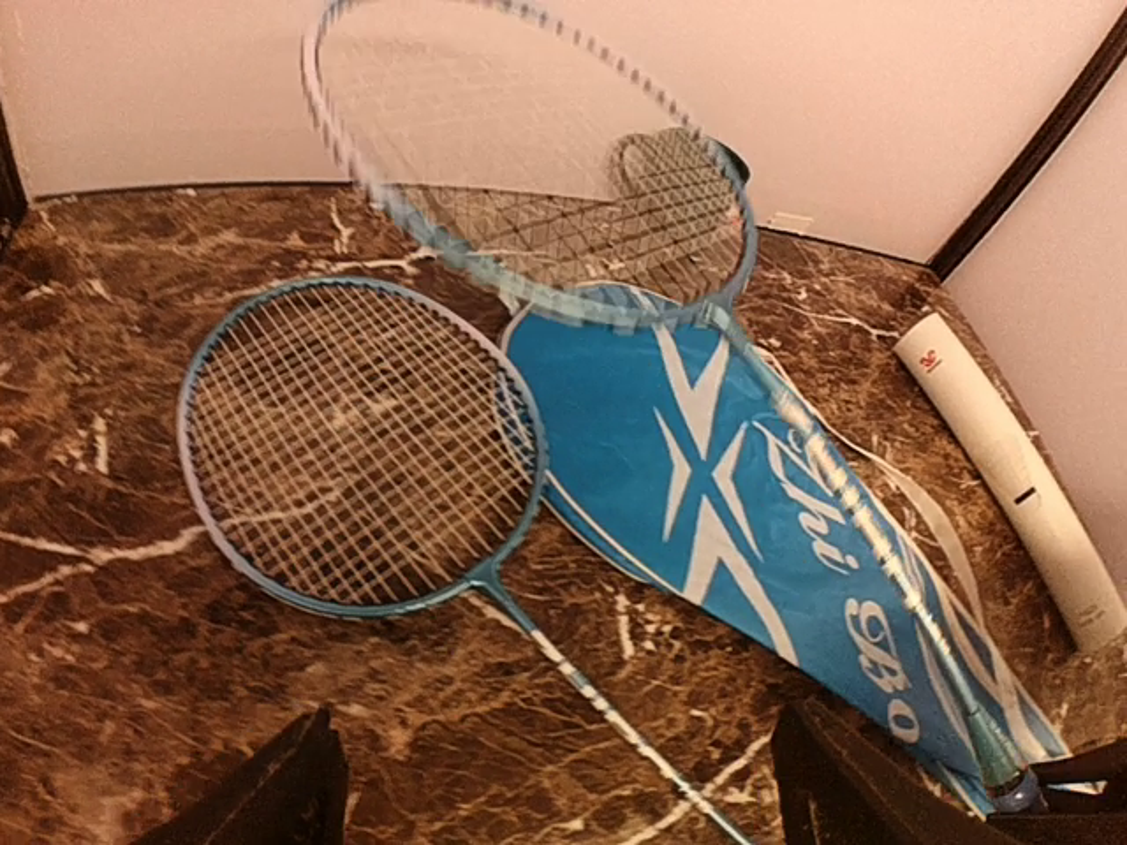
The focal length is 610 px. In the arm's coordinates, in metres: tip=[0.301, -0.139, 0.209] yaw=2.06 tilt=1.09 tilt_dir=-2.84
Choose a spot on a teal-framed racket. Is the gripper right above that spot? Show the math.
Teal-framed racket: at (365, 458)
Spot straight below the gripper: (416, 781)
Offset right in the picture ≈ -0.045 m
Offset up in the picture ≈ 0.172 m
Picture right, in the arm's axes = (cos(yaw), sin(yaw)) = (cos(2.06), sin(2.06)) = (-0.470, 0.883)
Picture up, in the arm's axes = (-sin(yaw), cos(yaw)) = (-0.883, -0.470)
Move = offset right × picture right + offset up × picture up = -0.045 × (-0.470, 0.883) + 0.172 × (-0.883, -0.470) = (-0.131, -0.121) m
Goal = tip + move = (0.301, -0.139) + (-0.131, -0.121) = (0.170, -0.260) m
Length of the move = √((-0.131)² + (-0.121)²) = 0.178 m
Lined up (within 0.02 m)? 0.178 ≥ 0.02, so no
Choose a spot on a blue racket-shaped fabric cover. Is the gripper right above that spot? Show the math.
Blue racket-shaped fabric cover: at (682, 479)
Spot straight below the gripper: (416, 781)
Offset right in the picture ≈ 0.150 m
Offset up in the picture ≈ 0.185 m
Picture right, in the arm's axes = (cos(yaw), sin(yaw)) = (cos(2.06), sin(2.06)) = (-0.470, 0.883)
Picture up, in the arm's axes = (-sin(yaw), cos(yaw)) = (-0.883, -0.470)
Move = offset right × picture right + offset up × picture up = 0.150 × (-0.470, 0.883) + 0.185 × (-0.883, -0.470) = (-0.234, 0.045) m
Goal = tip + move = (0.301, -0.139) + (-0.234, 0.045) = (0.067, -0.094) m
Length of the move = √((-0.234)² + 0.045²) = 0.238 m
Lined up (within 0.02 m)? 0.238 ≥ 0.02, so no
